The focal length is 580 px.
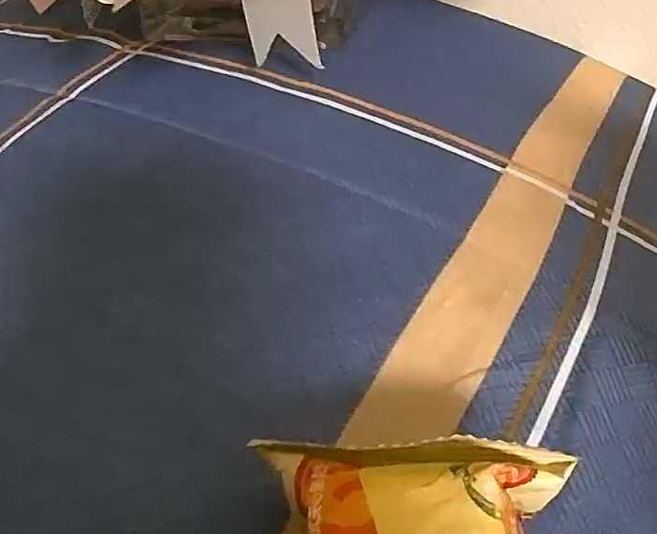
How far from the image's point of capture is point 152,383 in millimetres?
149

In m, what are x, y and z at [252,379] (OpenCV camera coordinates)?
(-0.020, 0.029, 0.150)

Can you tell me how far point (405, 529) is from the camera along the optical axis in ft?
0.285

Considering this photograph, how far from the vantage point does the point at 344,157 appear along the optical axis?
214mm

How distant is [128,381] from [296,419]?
0.048 m

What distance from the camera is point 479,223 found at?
193 mm

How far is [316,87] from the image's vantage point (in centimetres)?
24.7

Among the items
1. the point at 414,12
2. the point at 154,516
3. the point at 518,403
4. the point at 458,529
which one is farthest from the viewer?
the point at 414,12

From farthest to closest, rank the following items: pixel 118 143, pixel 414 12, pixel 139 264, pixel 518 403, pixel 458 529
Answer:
pixel 414 12
pixel 118 143
pixel 139 264
pixel 518 403
pixel 458 529

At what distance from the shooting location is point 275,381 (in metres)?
0.150

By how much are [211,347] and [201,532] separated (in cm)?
5.2

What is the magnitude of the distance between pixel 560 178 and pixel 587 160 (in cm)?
2.3

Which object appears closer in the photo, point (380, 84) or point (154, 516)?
point (154, 516)

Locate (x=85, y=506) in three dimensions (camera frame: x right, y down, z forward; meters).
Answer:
(-0.062, 0.054, 0.125)

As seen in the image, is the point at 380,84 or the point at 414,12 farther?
the point at 414,12

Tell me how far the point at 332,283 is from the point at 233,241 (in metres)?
0.036

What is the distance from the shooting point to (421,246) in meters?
0.184

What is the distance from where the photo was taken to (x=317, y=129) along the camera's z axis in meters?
0.225

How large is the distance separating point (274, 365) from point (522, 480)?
7.6 centimetres

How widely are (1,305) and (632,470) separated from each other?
0.198 m

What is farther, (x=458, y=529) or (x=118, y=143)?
(x=118, y=143)

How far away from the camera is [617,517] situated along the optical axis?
0.413 feet

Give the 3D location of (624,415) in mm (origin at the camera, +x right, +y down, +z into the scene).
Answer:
(85, 39, 146)
